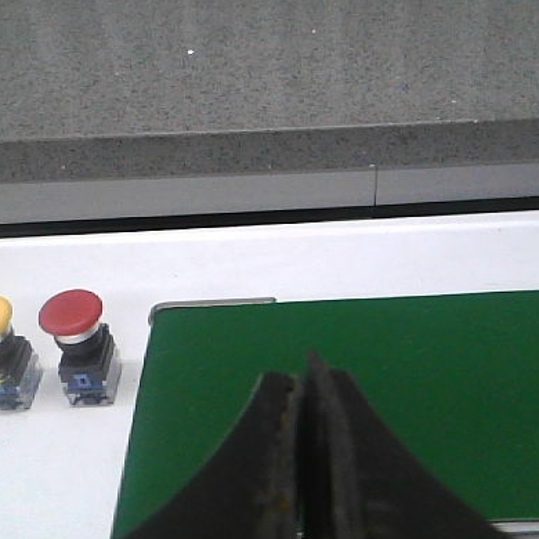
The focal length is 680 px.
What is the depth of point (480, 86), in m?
0.576
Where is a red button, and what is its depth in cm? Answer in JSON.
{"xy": [69, 314], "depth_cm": 41.6}
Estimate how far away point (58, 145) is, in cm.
54.0
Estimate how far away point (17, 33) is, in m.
0.691
